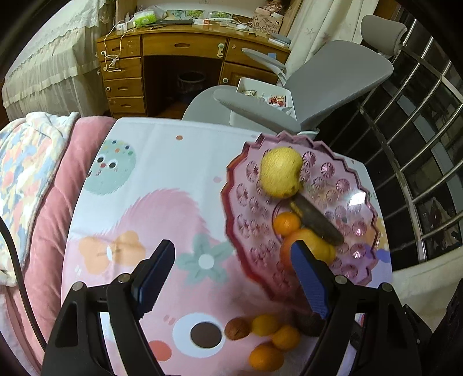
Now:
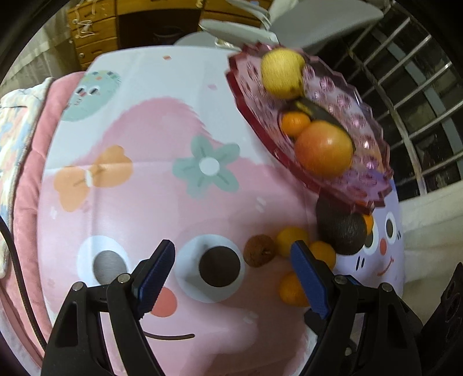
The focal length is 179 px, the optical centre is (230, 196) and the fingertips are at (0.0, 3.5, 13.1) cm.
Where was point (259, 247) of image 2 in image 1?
[235, 328]
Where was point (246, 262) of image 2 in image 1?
[226, 335]
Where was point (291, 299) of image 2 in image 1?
[259, 365]
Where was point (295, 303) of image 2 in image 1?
[264, 369]
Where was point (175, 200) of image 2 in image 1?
[177, 286]
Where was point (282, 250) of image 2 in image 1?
[256, 330]
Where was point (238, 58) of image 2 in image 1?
[238, 164]
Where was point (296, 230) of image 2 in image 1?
[268, 318]
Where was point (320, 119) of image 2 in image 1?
[307, 226]
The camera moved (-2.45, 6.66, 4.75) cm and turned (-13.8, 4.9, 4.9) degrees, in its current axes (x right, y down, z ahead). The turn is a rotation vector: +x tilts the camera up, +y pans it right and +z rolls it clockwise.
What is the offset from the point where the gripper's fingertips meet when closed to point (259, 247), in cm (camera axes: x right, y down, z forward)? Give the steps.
In image 1: (235, 328)
Lens distortion: too large to triangulate
Estimated depth ≈ 15.3 cm
Right of the camera ≈ 2.6 cm
Down from the camera ≈ 4.6 cm
From the fingertips = (right, down, depth) - fingertips = (2.6, 4.6, 15.3) - (0.0, 3.5, 13.1) = (2.6, 1.1, 2.2) cm
Between the fingers? no
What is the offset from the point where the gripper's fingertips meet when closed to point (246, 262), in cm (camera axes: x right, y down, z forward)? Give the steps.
In image 1: (226, 335)
Lens distortion: significant, but it mostly cancels in the depth
Without the rotation = (226, 335) rotated by (13.8, -4.9, -4.9) degrees = (221, 277)
Shift in x = 221 - 246 = -25 px
Pixels from centre = 221 - 230 = -9 px
Depth = (focal length * move right - pixels from centre * move ahead) / shift = (179 * (-2.45) - (-9) * 4.75) / (-25) = (-438.55 - (-42.75)) / (-25) = -395.8 / (-25) = 15.8 cm
Right of the camera ≈ 1.4 cm
Down from the camera ≈ 6.1 cm
From the fingertips = (right, down, depth) - fingertips = (1.4, 6.1, 15.8) - (0.0, 3.5, 13.1) = (1.4, 2.6, 2.7) cm
Between the fingers? no
